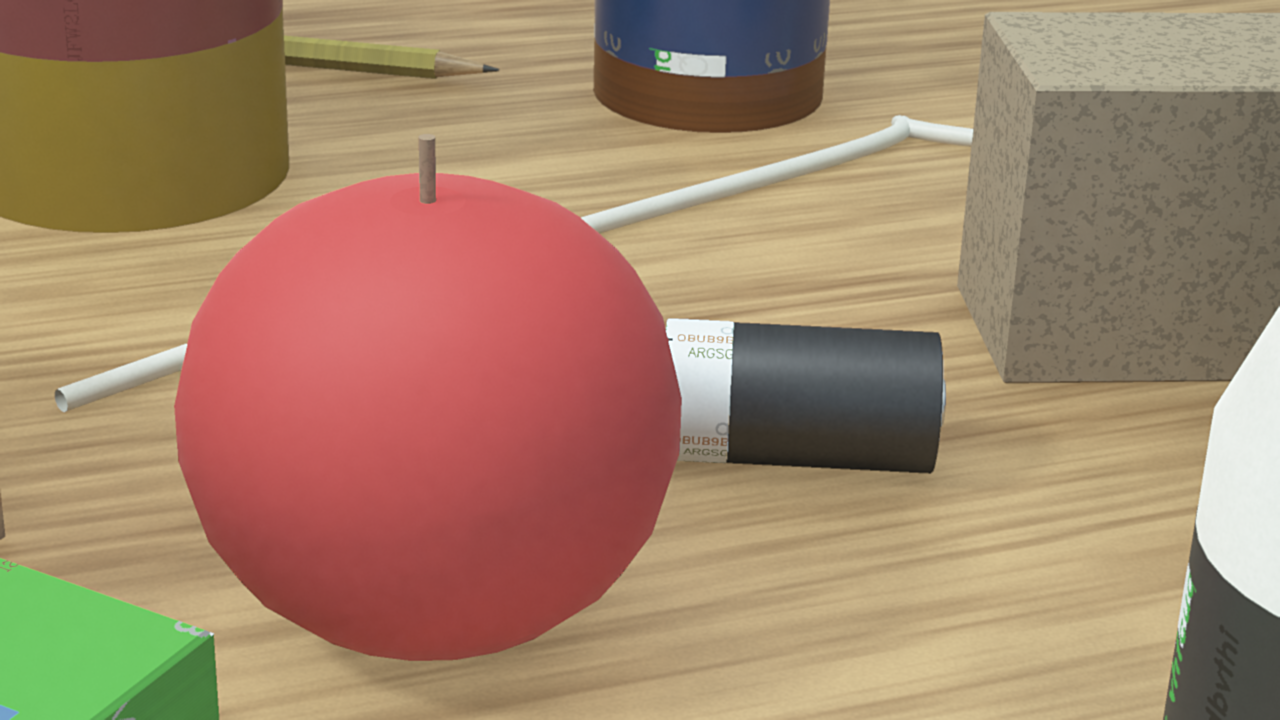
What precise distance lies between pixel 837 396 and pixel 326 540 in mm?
114

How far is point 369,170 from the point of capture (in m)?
0.540

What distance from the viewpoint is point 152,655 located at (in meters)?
0.295

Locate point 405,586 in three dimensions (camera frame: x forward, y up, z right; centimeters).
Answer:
(32.4, -3.2, -3.4)

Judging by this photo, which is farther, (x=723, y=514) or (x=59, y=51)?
(x=59, y=51)

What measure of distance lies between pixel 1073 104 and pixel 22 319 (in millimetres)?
215

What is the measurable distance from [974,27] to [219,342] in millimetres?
368

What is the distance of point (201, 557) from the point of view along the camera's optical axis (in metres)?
0.383

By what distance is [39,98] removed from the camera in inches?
19.25

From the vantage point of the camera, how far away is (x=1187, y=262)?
440 millimetres

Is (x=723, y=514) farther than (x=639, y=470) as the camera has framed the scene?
Yes

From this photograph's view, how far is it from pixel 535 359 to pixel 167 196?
205mm

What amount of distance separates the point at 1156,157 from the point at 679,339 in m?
0.100

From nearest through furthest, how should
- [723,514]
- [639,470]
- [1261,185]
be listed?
[639,470] → [723,514] → [1261,185]

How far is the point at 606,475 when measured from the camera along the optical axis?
328mm

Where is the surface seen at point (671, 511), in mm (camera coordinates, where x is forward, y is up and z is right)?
(401, -27, 6)

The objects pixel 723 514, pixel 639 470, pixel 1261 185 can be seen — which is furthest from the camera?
pixel 1261 185

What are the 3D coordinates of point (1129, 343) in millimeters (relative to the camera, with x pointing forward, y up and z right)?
(447, 3, 97)

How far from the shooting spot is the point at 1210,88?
1.391ft

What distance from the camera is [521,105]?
0.582 m

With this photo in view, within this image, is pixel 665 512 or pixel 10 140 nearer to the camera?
pixel 665 512

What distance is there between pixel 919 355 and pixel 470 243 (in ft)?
0.350

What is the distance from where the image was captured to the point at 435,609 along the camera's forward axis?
1.074ft
